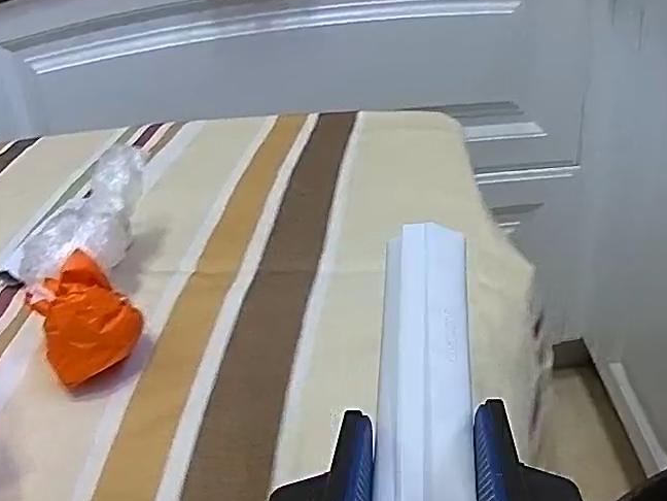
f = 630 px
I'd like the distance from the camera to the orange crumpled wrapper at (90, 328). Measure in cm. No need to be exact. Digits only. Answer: 21
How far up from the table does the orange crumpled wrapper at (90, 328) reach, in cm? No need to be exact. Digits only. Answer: 4
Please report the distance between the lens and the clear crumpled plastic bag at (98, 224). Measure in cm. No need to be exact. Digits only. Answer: 26
